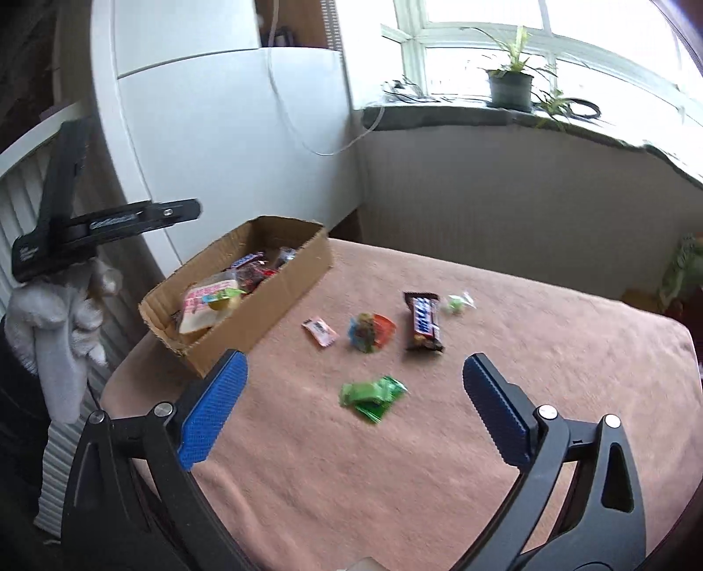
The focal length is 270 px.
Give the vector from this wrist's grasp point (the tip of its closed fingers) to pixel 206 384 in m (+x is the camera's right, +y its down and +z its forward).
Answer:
(-0.051, 0.000, -0.052)

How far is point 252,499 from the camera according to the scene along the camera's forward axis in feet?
0.514

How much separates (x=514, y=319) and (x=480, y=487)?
7.57 inches

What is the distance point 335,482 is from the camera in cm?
17.0

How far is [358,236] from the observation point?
0.978 meters

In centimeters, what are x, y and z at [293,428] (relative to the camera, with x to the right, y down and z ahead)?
(-5.4, 13.6, 21.3)

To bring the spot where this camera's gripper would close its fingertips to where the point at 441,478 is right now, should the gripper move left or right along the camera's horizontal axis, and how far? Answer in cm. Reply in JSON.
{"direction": "right", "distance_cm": 6.8}

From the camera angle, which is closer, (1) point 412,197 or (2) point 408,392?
(2) point 408,392

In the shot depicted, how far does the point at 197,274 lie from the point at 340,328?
0.249m

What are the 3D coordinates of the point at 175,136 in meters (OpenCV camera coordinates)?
(-0.287, -0.227, 0.322)

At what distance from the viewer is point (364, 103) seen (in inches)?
29.30

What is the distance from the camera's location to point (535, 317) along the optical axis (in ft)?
0.873

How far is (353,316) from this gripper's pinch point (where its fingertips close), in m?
0.190

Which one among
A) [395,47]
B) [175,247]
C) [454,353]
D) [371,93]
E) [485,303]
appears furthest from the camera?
[395,47]

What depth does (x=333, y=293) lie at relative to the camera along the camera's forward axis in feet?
1.169

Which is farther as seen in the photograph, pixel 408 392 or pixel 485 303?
pixel 485 303

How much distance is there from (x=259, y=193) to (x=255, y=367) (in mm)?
382

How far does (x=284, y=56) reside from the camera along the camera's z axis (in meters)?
0.446

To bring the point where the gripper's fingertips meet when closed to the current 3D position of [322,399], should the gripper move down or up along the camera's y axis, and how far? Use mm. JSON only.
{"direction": "down", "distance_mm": 78}

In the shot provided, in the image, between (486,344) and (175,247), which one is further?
(175,247)

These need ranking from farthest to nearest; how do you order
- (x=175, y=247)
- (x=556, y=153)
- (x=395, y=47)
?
(x=395, y=47) → (x=556, y=153) → (x=175, y=247)

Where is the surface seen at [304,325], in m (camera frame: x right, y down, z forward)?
(-0.058, 0.057, 0.314)

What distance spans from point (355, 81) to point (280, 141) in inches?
14.72

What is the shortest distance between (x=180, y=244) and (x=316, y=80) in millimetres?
518

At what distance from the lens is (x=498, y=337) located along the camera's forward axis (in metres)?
0.259

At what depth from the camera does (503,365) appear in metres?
0.232

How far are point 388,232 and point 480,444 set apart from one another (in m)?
0.797
